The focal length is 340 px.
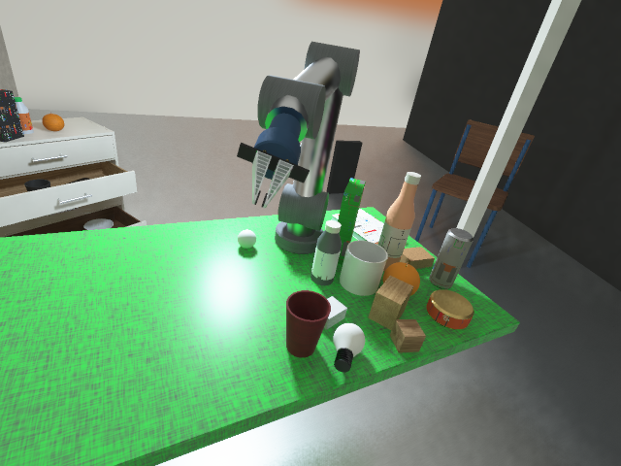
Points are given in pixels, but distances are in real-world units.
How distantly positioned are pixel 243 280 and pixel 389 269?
0.301 meters

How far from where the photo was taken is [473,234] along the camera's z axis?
6.926ft

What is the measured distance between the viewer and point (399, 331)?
0.581 meters

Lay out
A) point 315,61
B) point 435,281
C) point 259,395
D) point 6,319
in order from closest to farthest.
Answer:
point 259,395, point 6,319, point 315,61, point 435,281

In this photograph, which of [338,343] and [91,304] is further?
[91,304]

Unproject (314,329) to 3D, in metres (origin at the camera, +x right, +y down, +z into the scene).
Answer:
(0.006, 0.144, 0.502)

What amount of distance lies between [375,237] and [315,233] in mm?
171

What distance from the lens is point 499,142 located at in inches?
70.05

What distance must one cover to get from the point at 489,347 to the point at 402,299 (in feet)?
4.420

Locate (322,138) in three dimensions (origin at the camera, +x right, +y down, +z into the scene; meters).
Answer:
(0.026, -0.204, 0.727)

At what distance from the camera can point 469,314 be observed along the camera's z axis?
0.646 metres

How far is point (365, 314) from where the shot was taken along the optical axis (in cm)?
65.4

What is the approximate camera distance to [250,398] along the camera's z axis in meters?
0.469

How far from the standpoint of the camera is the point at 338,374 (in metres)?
0.525

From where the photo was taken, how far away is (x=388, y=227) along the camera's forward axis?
746 mm

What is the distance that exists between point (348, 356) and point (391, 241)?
1.043ft

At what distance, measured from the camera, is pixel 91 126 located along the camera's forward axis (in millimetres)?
1648

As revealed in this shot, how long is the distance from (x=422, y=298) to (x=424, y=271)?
11.1 cm

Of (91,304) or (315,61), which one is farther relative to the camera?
(315,61)

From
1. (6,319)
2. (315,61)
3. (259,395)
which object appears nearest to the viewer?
(259,395)

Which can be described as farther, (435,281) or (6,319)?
(435,281)

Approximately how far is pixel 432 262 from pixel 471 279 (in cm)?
154.0

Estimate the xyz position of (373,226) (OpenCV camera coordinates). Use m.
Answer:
(0.175, -0.018, 0.944)
